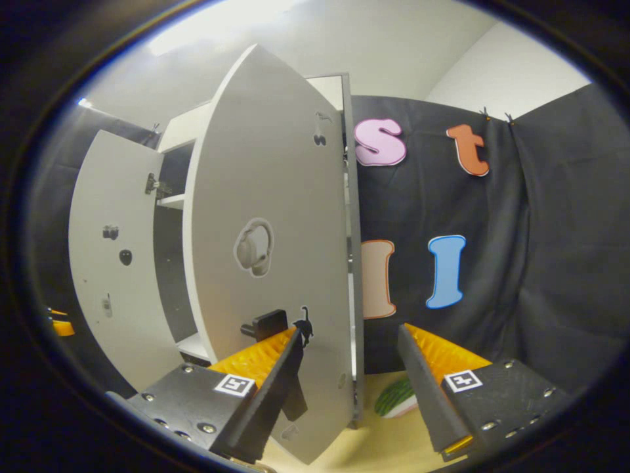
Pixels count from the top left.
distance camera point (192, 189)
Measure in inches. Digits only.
4.3
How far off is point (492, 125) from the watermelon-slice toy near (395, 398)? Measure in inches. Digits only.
53.6
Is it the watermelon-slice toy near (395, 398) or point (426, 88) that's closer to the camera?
watermelon-slice toy near (395, 398)
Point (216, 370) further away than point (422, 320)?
Nope.
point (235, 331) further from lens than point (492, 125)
Nope.
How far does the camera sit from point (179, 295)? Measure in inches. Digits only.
20.0
